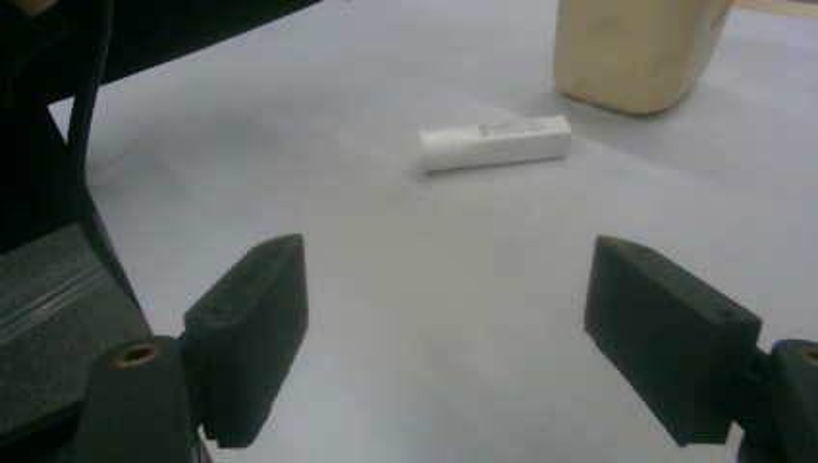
The white tube: how long? Give it in mm. Just the number.
=> 86
The white tube less wide than 9 millimeters?
=> Nope.
What's the distance to the white tube from the camera position? Give it in mm. Just the number.
=> 245
